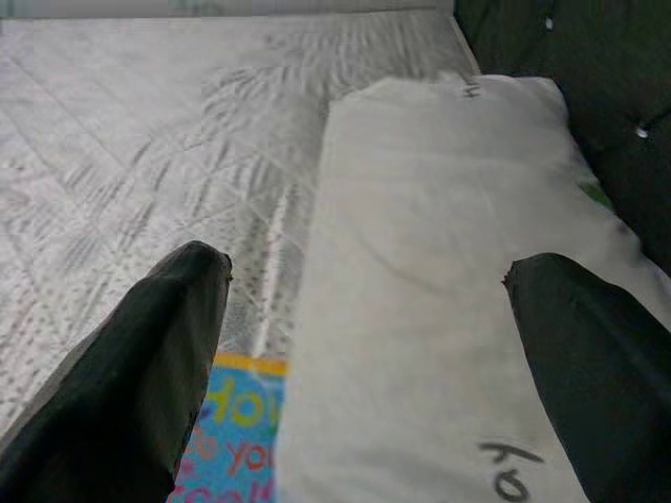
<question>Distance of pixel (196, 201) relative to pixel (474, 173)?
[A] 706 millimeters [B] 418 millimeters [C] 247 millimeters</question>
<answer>[B]</answer>
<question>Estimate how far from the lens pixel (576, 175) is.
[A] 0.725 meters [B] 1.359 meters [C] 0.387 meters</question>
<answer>[C]</answer>
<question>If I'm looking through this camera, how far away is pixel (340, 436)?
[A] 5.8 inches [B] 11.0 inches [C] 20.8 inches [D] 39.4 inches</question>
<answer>[B]</answer>
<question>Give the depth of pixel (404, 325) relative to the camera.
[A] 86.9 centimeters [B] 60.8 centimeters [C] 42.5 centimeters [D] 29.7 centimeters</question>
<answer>[D]</answer>
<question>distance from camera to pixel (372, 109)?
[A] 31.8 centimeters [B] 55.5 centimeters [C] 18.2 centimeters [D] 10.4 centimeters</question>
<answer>[B]</answer>
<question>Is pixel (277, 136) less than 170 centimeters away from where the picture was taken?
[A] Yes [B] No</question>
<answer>[A]</answer>
